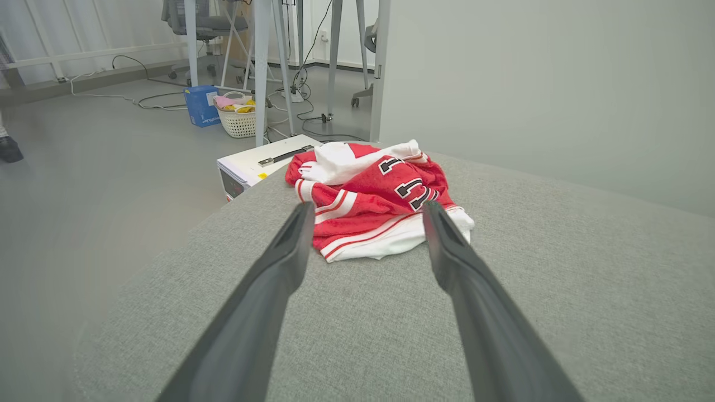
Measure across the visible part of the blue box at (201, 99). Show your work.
Physical size ≈ 20.9 cm
Edges: (199, 85), (206, 125)
Size in the image = √((206 - 199)² + (125 - 85)²) = 41 px
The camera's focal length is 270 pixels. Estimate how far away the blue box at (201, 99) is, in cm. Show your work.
Distance from the camera = focal length × physical size / size in the image = 270 × 20.9 / 41 = 137.6 cm
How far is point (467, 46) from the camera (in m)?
0.584
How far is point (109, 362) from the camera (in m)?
0.200
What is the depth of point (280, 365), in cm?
19.5
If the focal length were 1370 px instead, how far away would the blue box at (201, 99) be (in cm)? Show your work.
Distance from the camera = focal length × physical size / size in the image = 1370 × 20.9 / 41 = 698.4 cm
